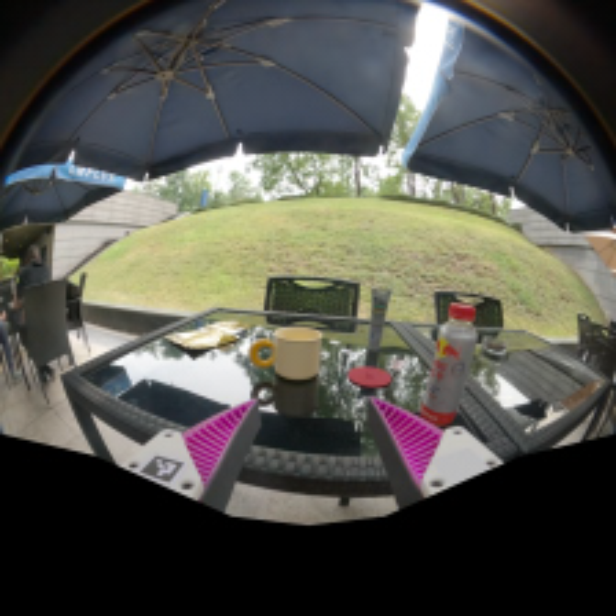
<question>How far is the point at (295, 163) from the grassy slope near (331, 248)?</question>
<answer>202 cm.</answer>
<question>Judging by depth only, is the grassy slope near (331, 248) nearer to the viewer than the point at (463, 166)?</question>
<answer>No.</answer>
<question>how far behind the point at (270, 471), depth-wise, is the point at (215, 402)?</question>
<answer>13 cm.</answer>
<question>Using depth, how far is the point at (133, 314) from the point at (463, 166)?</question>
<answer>414 cm.</answer>
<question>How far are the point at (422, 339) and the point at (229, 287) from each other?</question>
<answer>341 cm.</answer>
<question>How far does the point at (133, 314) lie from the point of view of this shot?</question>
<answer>257 cm.</answer>
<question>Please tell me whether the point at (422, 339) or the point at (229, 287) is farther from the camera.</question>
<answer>The point at (229, 287).</answer>
